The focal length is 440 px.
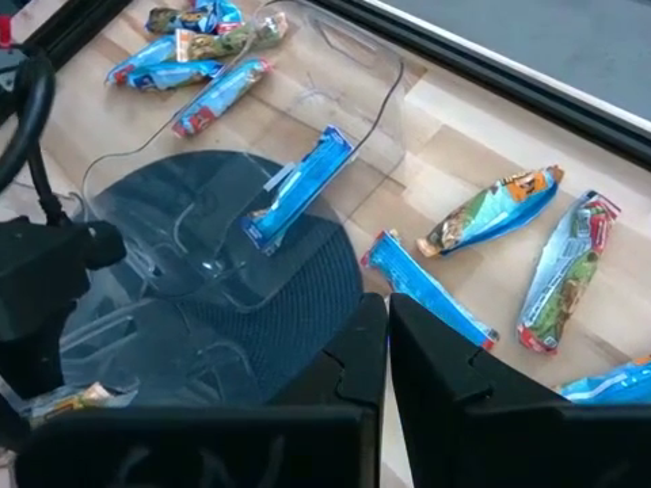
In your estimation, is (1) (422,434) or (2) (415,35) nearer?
(1) (422,434)

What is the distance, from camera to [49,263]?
0.681 feet

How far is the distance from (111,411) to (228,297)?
389 millimetres

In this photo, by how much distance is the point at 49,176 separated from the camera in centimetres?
55.7

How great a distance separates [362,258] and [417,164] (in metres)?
0.10

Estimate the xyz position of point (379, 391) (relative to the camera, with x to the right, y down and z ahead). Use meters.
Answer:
(0.008, 0.021, 0.062)

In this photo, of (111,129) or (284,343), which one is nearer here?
(284,343)

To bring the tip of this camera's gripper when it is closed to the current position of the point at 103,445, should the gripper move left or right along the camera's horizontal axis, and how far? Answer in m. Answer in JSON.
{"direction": "left", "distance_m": 0.034}

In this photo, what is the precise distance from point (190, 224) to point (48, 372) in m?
0.22

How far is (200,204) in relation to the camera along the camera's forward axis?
46.8cm

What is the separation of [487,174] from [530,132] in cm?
5.7

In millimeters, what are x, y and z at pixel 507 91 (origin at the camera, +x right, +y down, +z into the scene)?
(172, -144, 404)

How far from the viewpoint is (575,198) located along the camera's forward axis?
353 mm

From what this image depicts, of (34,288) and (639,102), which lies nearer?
(34,288)

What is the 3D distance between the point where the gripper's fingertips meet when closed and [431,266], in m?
0.27

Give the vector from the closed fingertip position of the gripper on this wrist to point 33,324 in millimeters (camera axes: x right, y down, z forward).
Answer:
(-148, 18, 96)

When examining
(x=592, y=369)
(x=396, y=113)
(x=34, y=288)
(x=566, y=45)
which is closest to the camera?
(x=34, y=288)

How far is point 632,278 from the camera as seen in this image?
0.32m

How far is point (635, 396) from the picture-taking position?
0.900 ft

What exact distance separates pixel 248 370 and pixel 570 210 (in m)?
0.30

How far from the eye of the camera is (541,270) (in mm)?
334

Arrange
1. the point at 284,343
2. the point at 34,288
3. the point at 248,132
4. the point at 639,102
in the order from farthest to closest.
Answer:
the point at 639,102 > the point at 248,132 > the point at 284,343 > the point at 34,288

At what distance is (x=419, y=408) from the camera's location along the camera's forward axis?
78mm

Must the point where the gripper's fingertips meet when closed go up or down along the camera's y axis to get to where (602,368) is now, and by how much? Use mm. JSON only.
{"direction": "down", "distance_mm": 71}

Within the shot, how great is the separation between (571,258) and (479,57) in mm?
218

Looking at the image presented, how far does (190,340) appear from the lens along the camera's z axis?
1.349 feet

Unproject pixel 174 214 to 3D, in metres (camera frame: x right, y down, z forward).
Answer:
(-0.158, -0.031, 0.473)
